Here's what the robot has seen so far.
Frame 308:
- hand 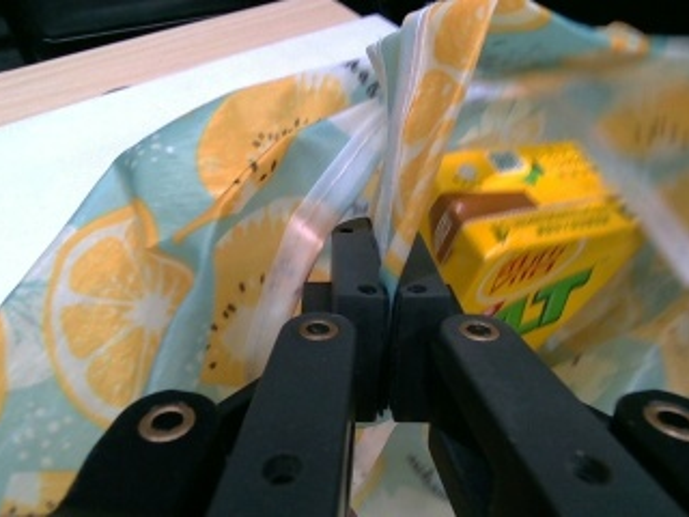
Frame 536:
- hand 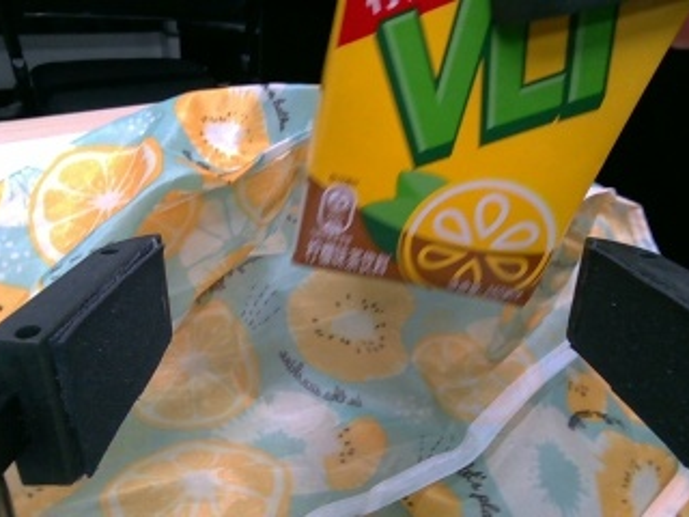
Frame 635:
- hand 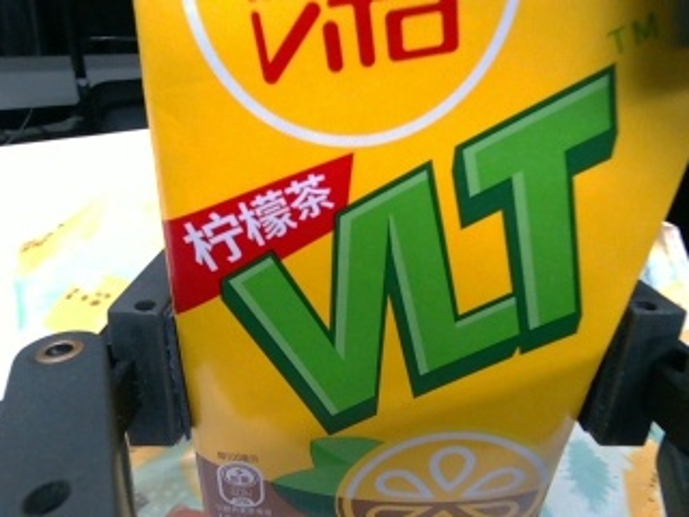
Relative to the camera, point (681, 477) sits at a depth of 6.7 centimetres.
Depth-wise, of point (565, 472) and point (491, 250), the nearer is point (491, 250).
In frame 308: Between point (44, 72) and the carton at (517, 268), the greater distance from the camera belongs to point (44, 72).
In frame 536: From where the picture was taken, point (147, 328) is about 8.3 centimetres away.
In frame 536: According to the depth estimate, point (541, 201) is 10.7 centimetres from the camera.
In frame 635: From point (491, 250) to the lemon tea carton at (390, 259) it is 1.4 centimetres.
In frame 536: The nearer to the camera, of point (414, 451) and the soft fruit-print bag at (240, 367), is point (414, 451).
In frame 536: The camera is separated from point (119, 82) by 101.8 centimetres.
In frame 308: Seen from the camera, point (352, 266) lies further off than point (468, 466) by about 2.5 centimetres.
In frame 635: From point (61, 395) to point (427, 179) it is 5.5 centimetres.
